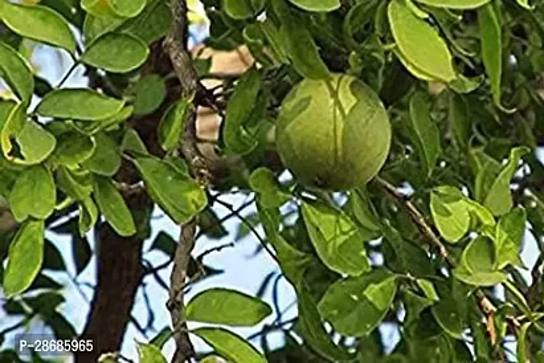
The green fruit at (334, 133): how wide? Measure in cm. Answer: 7.9 cm.
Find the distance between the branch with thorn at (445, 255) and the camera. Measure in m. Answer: 1.658 m.
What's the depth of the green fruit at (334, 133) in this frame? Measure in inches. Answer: 64.7 in.
